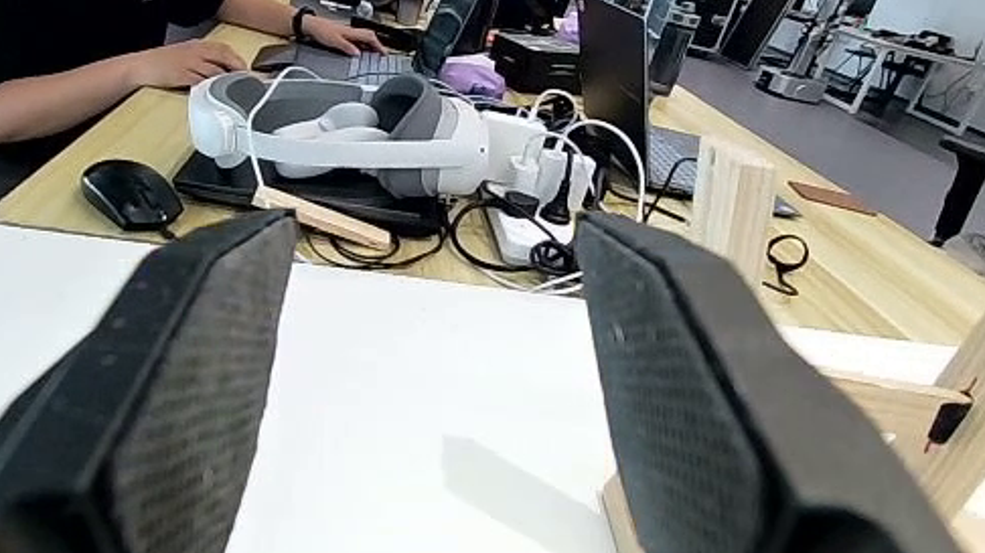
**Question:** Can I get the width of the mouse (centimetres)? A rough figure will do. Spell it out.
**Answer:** six centimetres

